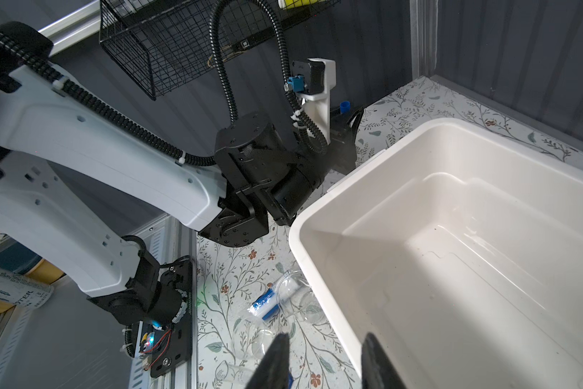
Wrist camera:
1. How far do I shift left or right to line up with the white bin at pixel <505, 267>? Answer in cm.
right 23.8cm
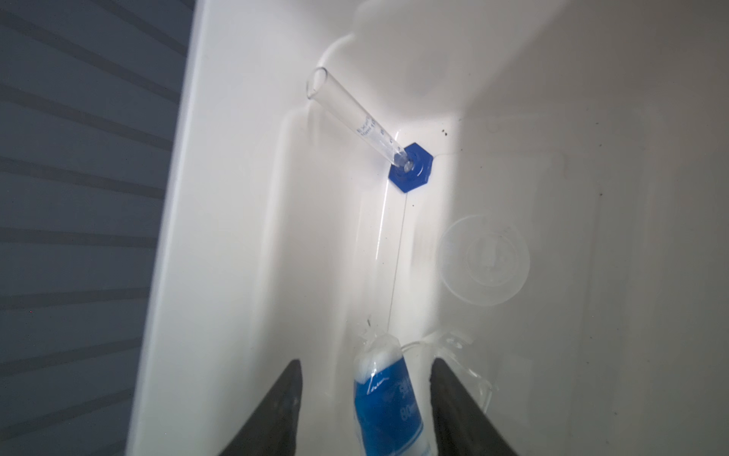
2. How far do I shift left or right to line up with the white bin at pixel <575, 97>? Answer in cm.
right 14.5cm
